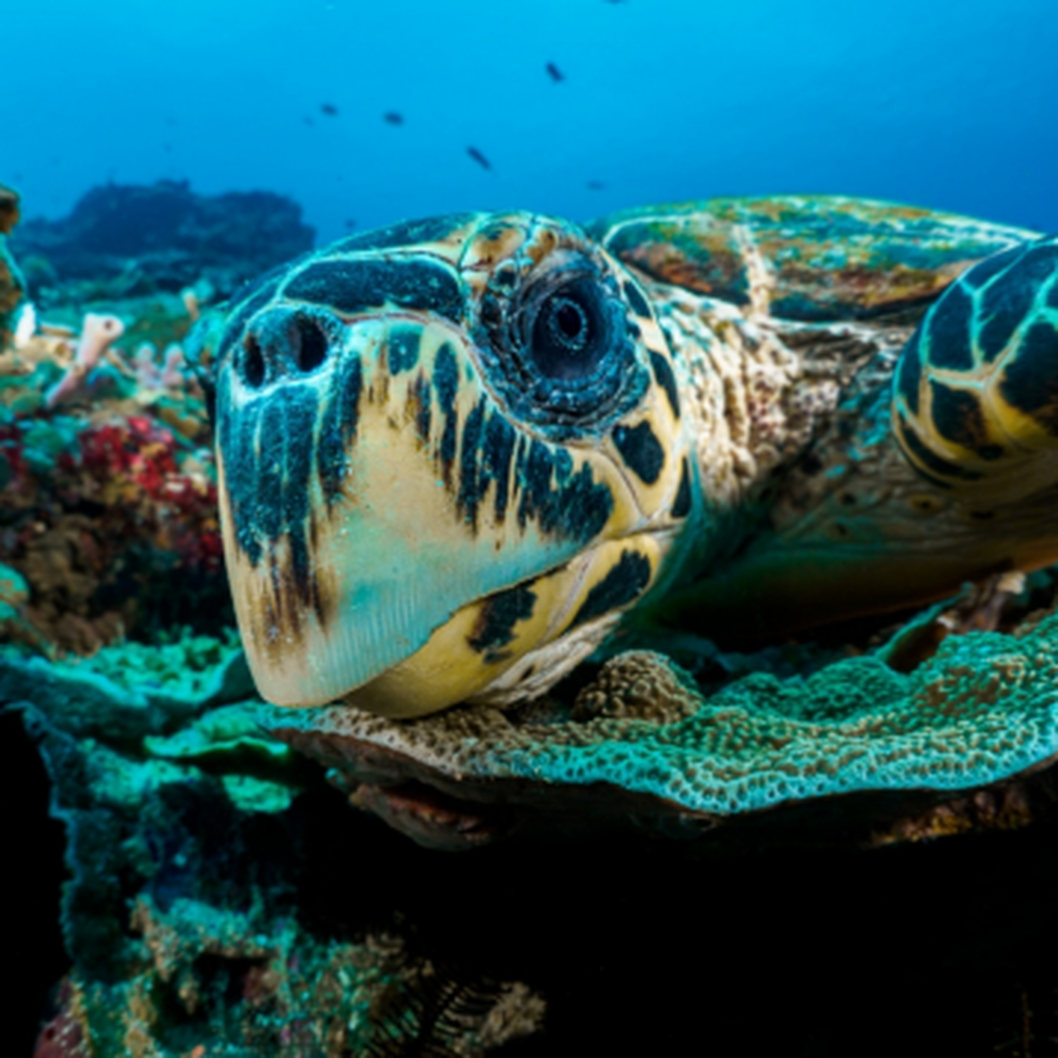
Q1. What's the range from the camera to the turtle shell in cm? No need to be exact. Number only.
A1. 63

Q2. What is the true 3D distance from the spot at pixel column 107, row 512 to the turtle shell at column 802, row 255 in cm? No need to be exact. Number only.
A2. 70

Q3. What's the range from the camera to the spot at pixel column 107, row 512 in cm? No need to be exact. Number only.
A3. 86

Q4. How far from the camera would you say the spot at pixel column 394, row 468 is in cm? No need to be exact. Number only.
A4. 34

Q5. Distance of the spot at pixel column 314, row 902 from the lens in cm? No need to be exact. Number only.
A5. 49

